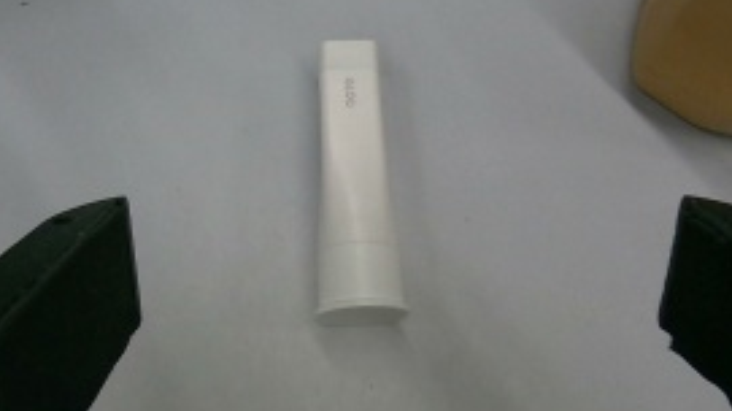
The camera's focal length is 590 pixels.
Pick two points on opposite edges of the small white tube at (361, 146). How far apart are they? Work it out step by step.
Actual size ≈ 8.8 cm
Endpoints: (361, 41), (361, 323)
Size in pixels = 323 - 41 = 282 px
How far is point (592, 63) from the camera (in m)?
0.21
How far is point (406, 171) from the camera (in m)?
0.20
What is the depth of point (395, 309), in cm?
15.9
